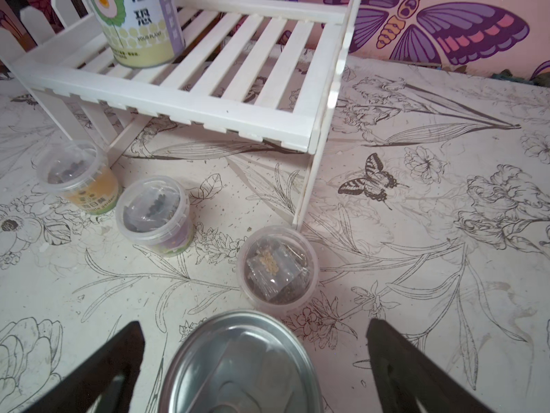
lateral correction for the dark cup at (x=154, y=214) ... Left.
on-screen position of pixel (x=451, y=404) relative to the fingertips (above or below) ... Below.
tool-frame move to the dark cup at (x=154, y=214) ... Left: 10.3 cm, down: 2.4 cm, forward: 13.7 cm.
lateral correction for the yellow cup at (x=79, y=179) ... Left.
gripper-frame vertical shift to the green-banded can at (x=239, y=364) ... Down: 2.9 cm.
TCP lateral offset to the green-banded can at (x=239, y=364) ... Left: 0.9 cm.
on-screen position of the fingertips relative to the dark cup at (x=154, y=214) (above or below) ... Below.
